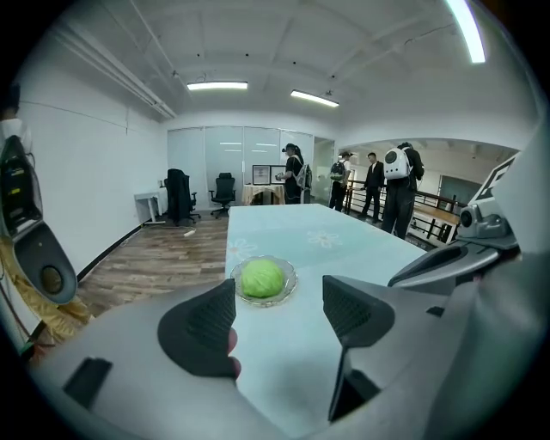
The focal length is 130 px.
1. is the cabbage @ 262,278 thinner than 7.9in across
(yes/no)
Yes.
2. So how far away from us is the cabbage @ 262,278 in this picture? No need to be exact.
I'd say 26cm.
